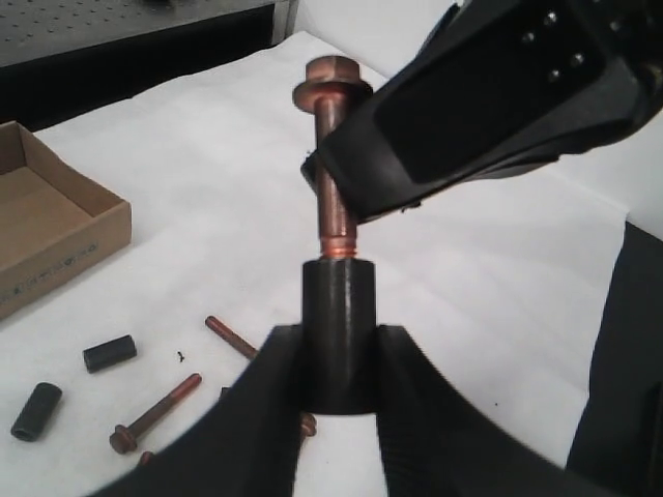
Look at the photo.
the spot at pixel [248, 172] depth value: 57.8 cm
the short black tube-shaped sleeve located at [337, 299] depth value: 11.3 cm
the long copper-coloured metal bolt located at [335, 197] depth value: 12.4 cm
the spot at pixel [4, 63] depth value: 51.5 cm
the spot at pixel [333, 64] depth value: 12.6 cm
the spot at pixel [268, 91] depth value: 71.4 cm
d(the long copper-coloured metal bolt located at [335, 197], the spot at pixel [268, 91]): 62.3 cm
